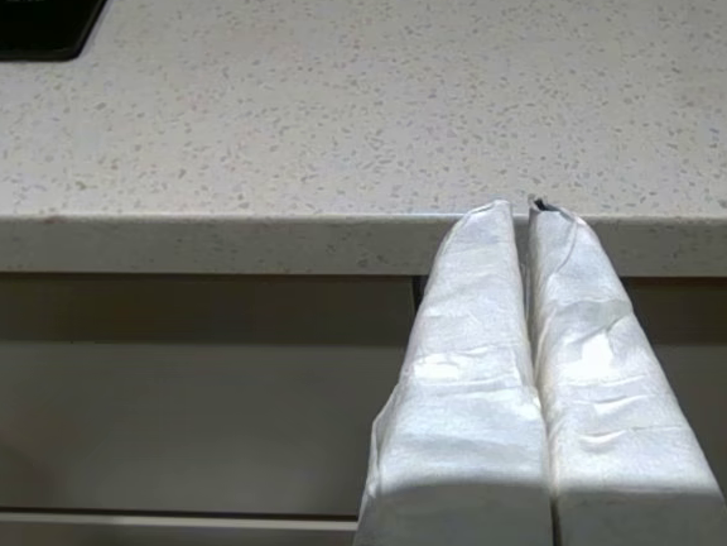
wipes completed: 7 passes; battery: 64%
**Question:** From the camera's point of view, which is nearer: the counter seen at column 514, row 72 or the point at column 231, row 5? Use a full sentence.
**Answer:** From the camera's viewpoint, the closer of the counter seen at column 514, row 72 and the point at column 231, row 5 is the counter seen at column 514, row 72.

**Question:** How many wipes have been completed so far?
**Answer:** 7 passes

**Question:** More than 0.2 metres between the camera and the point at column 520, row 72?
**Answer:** yes

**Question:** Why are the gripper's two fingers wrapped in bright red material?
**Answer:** The wrapping is white, not red.

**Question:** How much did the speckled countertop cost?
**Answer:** I can't tell the countertop's price from a photo.

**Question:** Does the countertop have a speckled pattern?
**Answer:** Yes, the countertop is covered in small speckles.

